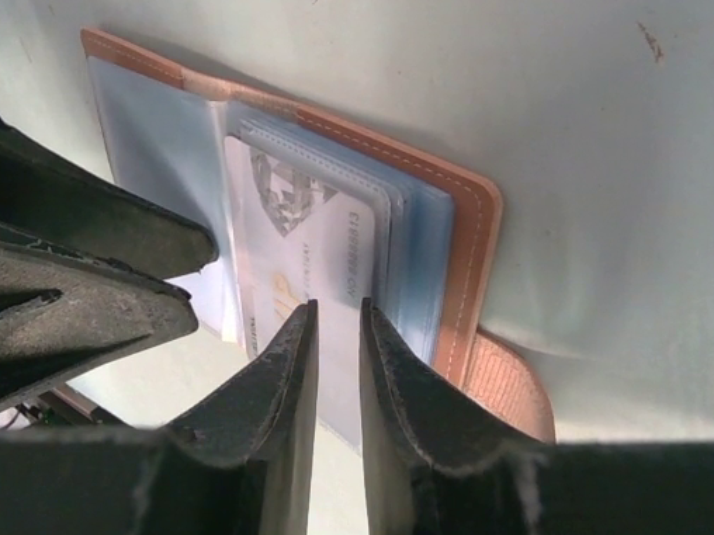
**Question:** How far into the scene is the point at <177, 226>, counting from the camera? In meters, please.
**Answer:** Depth: 0.196 meters.

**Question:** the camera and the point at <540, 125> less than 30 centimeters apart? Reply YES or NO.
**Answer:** YES

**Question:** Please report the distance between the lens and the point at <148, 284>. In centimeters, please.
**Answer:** 16.4 centimeters.

